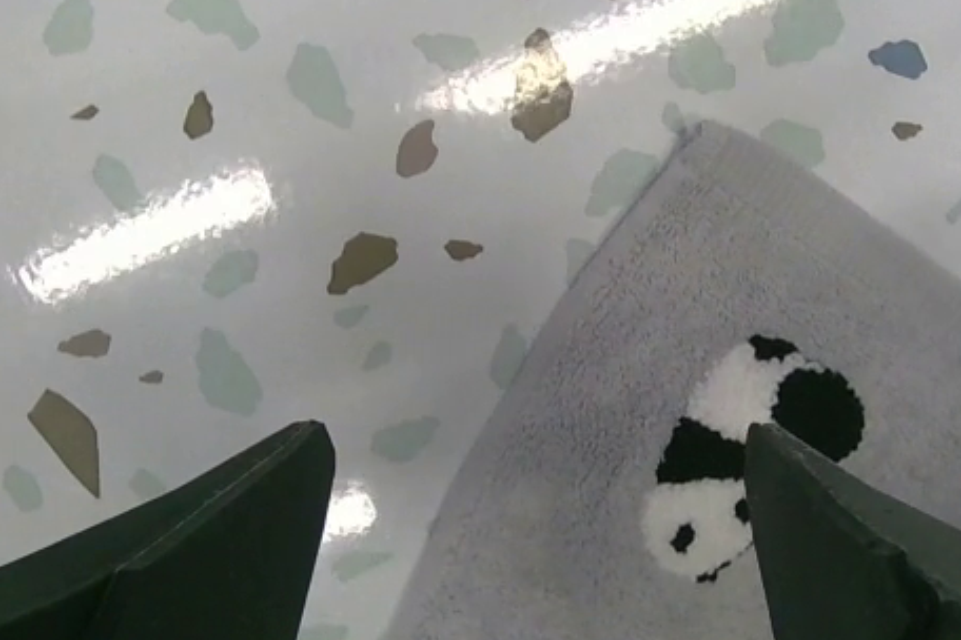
> How far does the hand have to reach forward to get level with the stitched panda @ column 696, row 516?
Around 2.3 centimeters.
> How far should you strafe to line up with the grey towel @ column 582, row 622?
Right by 0.9 centimeters.
> If I wanted my jaws lined up with the stitched panda, how far would I slide sideways?
Right by 3.9 centimeters.
